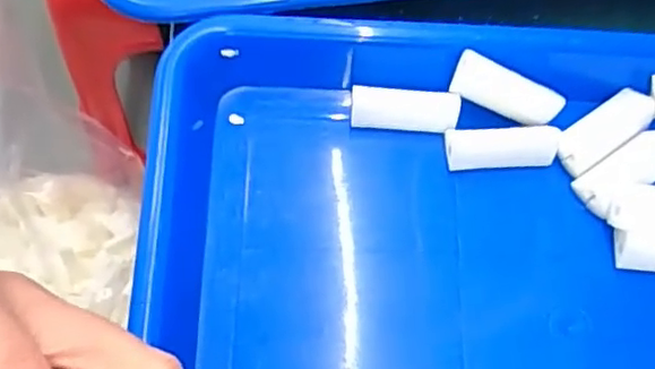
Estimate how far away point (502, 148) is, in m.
0.28
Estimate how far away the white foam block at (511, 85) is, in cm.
28.2
